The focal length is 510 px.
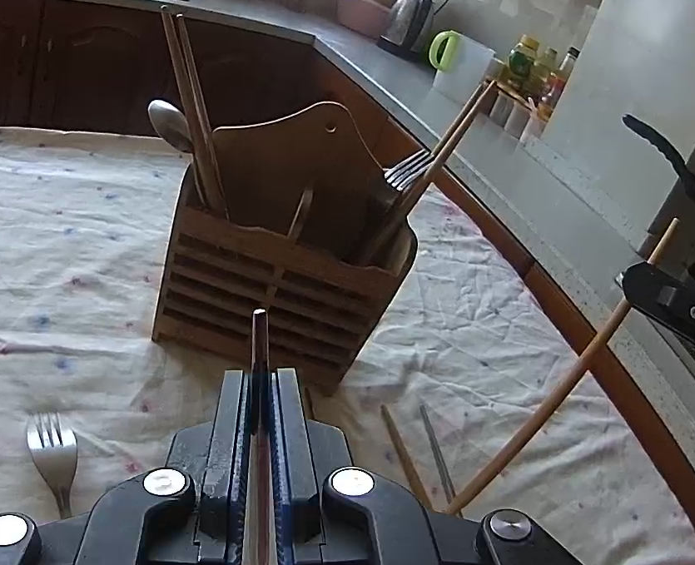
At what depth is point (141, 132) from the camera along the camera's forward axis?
4.154 ft

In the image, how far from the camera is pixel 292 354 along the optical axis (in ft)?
1.177

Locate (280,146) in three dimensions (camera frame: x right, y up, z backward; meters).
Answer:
(-0.043, 0.090, -0.333)

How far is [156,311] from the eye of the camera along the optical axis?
1.105 feet

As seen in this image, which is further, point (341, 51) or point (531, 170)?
point (341, 51)

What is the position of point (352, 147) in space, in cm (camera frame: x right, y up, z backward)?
(0.5, 9.0, -33.7)

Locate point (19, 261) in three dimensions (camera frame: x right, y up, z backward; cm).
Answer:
(-25.4, 1.4, -34.3)

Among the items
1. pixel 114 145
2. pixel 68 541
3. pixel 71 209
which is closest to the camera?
pixel 68 541

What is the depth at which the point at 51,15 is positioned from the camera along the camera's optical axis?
0.953 metres

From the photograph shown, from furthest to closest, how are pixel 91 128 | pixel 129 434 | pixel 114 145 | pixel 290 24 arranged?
pixel 290 24 → pixel 91 128 → pixel 114 145 → pixel 129 434

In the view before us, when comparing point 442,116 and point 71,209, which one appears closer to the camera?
point 71,209

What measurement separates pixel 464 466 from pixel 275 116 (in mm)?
1224

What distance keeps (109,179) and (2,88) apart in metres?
0.901

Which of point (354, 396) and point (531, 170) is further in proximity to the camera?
point (531, 170)

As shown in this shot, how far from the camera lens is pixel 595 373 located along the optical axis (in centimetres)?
57.7

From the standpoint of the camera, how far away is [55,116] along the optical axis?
1.130 meters

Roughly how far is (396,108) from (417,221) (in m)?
0.390

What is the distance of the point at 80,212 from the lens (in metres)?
0.419

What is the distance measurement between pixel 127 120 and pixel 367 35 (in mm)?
866

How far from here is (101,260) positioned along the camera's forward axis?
384 millimetres

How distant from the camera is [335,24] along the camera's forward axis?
1597 millimetres

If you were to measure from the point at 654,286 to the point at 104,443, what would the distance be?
0.302 m
